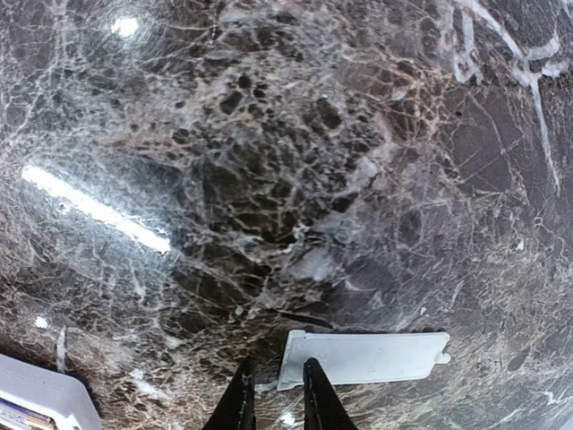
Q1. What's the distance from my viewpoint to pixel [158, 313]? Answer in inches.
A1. 3.3 inches

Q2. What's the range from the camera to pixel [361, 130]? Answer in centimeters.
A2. 7.1 centimeters

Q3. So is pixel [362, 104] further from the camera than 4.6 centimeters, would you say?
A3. yes

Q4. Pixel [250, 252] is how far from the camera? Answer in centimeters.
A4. 7.9 centimeters

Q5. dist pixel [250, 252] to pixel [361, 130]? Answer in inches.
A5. 1.6 inches

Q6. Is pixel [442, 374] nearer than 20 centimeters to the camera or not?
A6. yes

